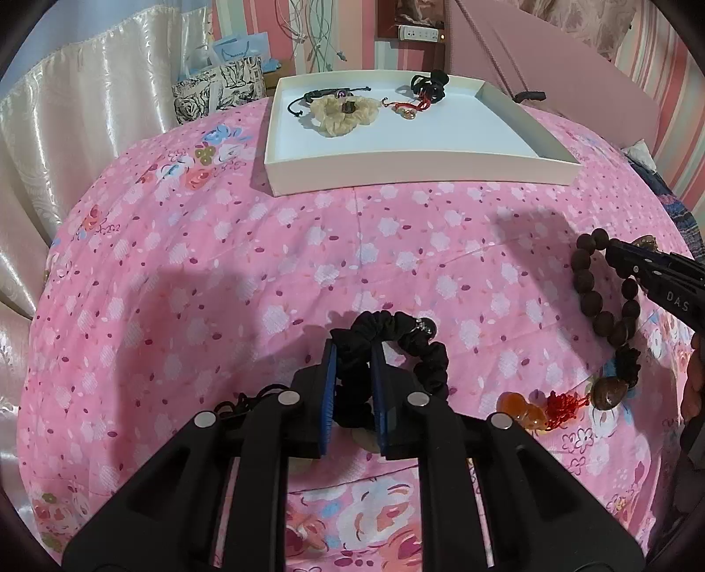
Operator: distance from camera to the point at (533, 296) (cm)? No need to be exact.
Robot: 16
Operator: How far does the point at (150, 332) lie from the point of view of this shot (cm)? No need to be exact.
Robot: 14
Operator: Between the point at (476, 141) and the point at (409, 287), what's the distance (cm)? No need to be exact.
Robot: 22
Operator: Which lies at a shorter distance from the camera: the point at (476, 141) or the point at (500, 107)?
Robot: point at (476, 141)
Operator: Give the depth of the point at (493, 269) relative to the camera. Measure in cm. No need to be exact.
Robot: 17
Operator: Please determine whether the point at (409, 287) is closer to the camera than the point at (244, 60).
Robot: Yes.
